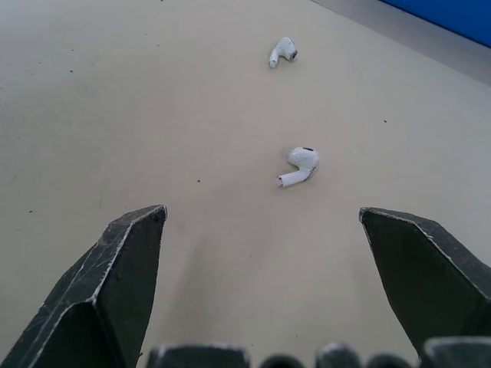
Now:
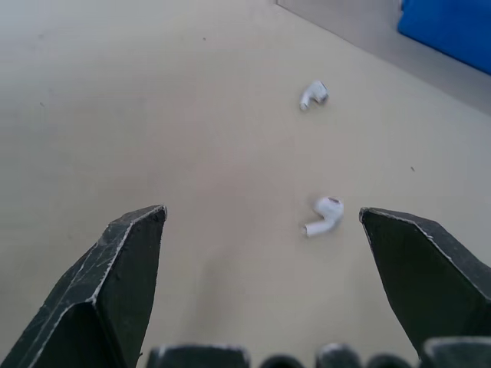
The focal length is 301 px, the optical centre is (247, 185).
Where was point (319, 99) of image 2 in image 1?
[288, 56]
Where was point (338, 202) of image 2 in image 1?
[313, 150]
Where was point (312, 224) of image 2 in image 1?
[287, 175]
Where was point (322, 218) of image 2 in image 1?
[297, 169]
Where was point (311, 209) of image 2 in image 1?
[285, 161]
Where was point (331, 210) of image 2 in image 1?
[306, 159]
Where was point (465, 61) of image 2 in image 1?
[431, 19]
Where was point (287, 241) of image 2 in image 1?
[262, 192]
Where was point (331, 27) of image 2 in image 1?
out of view
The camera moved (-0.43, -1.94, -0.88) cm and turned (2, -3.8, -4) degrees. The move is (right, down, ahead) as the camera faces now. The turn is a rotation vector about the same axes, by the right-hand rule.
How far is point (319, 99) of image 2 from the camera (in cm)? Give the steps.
Same point in image 1: (288, 56)
Lens distortion: small
Without the rotation = (288, 56) rotated by (-2, 3.8, 4) degrees = (316, 71)
Disparity in y = 71 − 99 = -28 px
Pixels from centre = 71 − 185 = -114 px
Depth = (focal length × move down − pixels from centre × move ahead) ÷ disparity = (301 × (-1.94) − (-114) × (-0.88)) ÷ (-28) = (-583.94 − 100.32) ÷ (-28) = -684.26 ÷ (-28) = 24.4 cm
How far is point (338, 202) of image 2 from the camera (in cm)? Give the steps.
Same point in image 1: (313, 150)
Lens distortion: small
Without the rotation = (313, 150) rotated by (-2, 3.8, 4) degrees = (336, 166)
Disparity in y = 166 − 202 = -36 px
Pixels from centre = 166 − 185 = -19 px
Depth = (focal length × move down − pixels from centre × move ahead) ÷ disparity = (301 × (-1.94) − (-19) × (-0.88)) ÷ (-36) = (-583.94 − 16.72) ÷ (-36) = -600.66 ÷ (-36) = 16.7 cm
